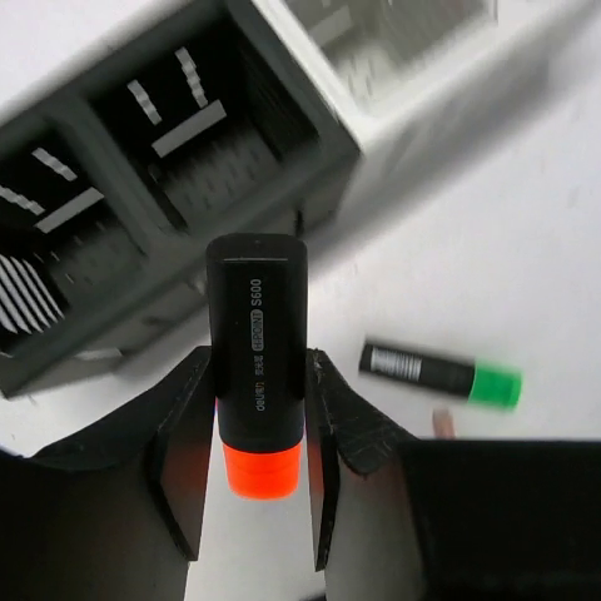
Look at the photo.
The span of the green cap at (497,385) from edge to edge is 3 centimetres.
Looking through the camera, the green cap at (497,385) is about 32 centimetres away.
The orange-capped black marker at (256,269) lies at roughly 12 centimetres from the camera.
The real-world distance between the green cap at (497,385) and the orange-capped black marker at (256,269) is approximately 25 centimetres.
